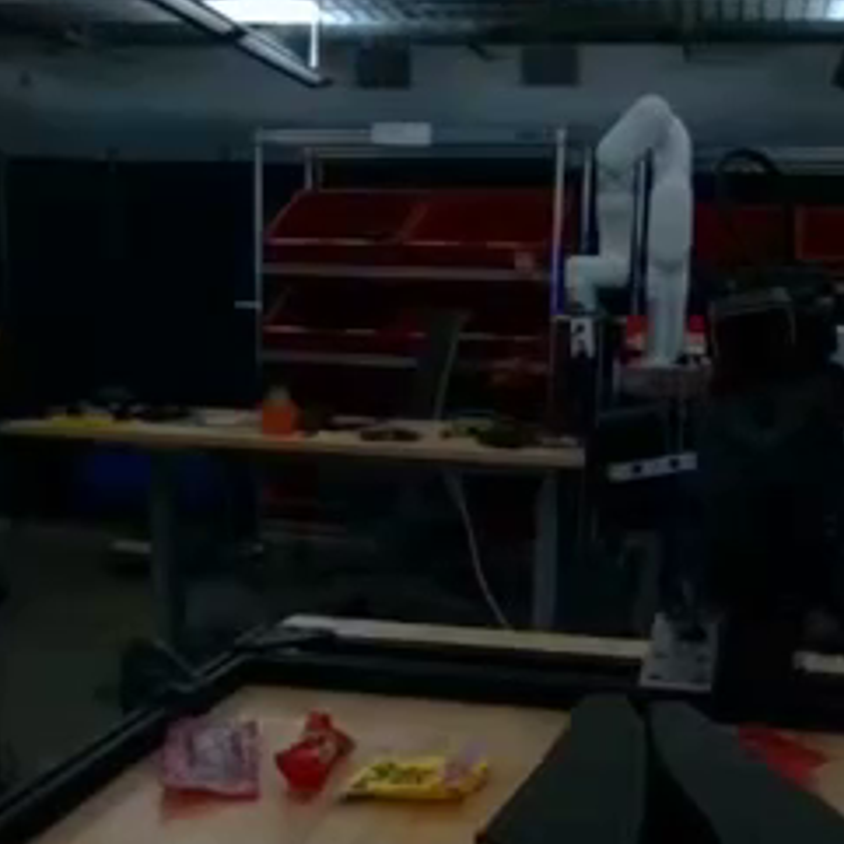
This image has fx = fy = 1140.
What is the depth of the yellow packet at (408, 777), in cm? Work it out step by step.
Real size ≈ 7.5 cm
Opposite edges: (351, 777), (485, 777)
Apparent size = 485 − 351 = 134 px
Distance from the camera = focal length × real size / apparent size = 1140 × 7.5 / 134 = 63.8 cm
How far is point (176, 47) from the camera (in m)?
4.736
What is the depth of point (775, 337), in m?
0.603
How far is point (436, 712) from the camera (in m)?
0.760
